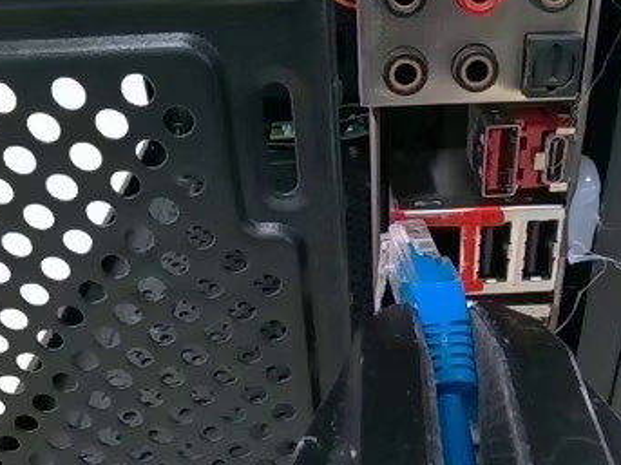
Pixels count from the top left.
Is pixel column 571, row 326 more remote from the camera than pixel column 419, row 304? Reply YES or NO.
YES.
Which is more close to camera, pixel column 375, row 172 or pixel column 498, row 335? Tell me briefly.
Pixel column 498, row 335, it seems.
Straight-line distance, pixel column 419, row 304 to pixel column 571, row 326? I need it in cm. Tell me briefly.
Estimated: 6.4 cm.
